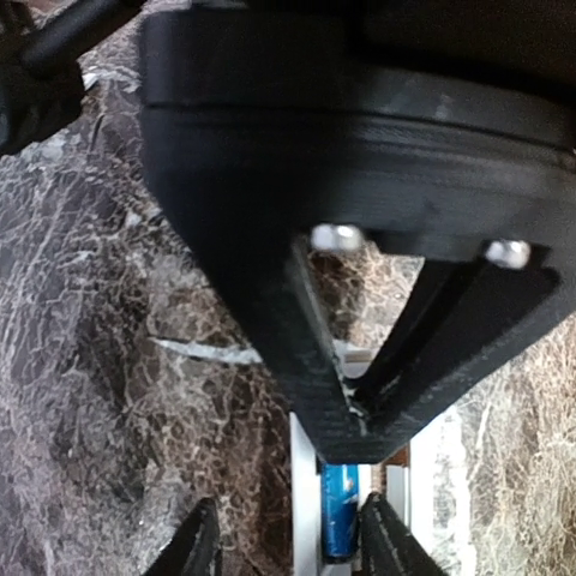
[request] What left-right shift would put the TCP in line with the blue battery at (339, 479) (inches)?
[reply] 0.4 inches to the right
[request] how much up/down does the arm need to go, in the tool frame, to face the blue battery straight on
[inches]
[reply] 0.3 inches up
